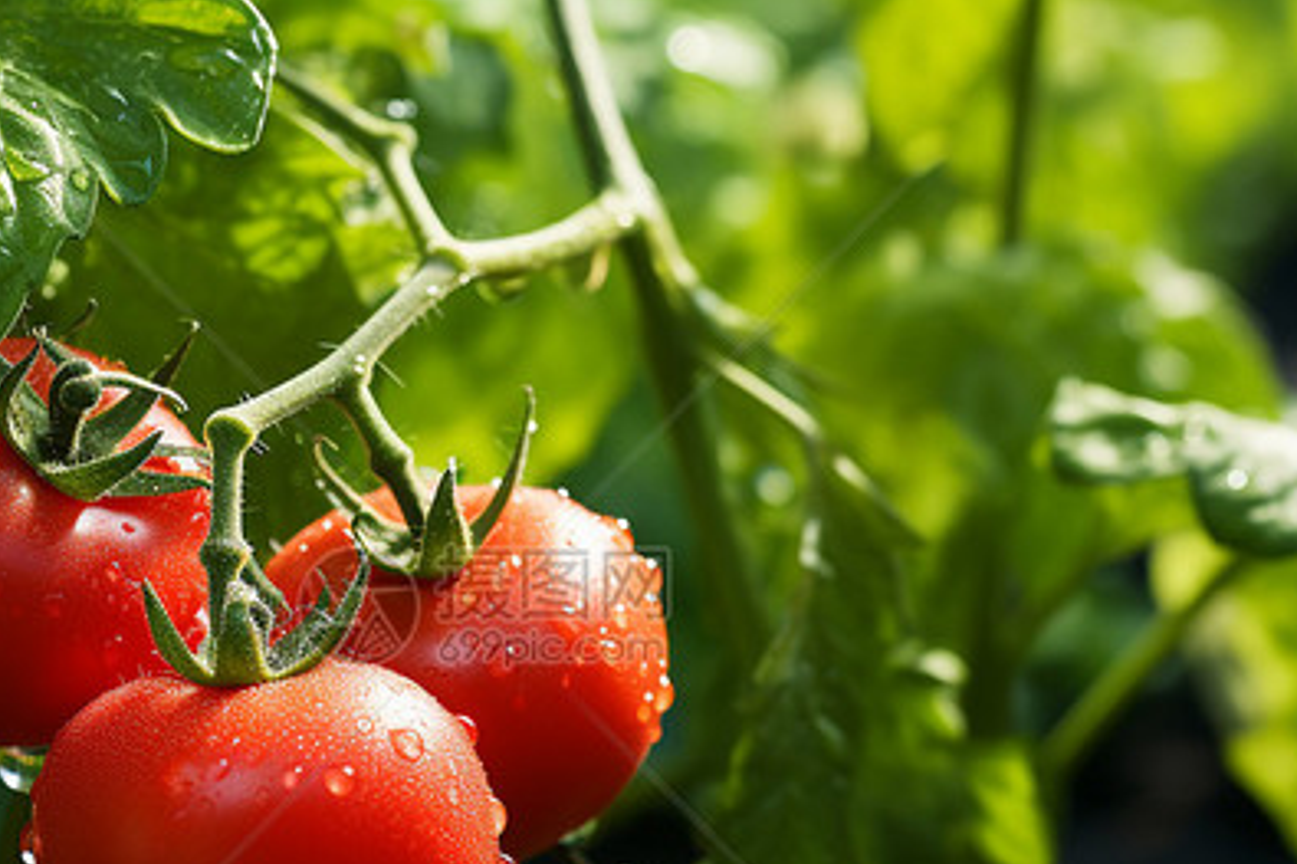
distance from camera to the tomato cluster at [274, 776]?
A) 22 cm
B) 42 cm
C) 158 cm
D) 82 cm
B
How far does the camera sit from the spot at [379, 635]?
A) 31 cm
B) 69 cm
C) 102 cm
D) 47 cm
D
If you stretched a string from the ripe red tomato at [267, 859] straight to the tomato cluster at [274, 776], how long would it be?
1 cm
